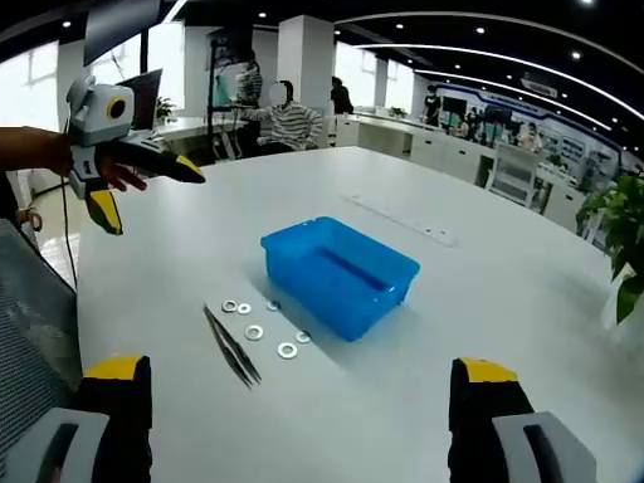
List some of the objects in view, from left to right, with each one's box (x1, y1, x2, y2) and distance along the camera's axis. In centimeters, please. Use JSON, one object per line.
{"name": "black monitor", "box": [118, 69, 162, 131], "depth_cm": 69.6}
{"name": "green potted plant", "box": [156, 97, 175, 123], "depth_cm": 254.7}
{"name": "metal tweezers", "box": [204, 304, 262, 389], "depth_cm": 24.0}
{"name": "black monitor", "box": [208, 24, 253, 70], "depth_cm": 152.0}
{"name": "metal washer", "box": [244, 325, 264, 341], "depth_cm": 26.7}
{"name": "blue plastic bin", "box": [260, 218, 420, 341], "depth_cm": 35.1}
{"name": "metal washer", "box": [277, 342, 298, 360], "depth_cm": 24.8}
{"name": "black monitor", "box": [441, 96, 467, 117], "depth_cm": 384.5}
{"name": "black monitor", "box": [484, 104, 512, 125], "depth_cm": 360.7}
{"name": "white chair", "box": [486, 142, 541, 208], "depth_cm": 178.8}

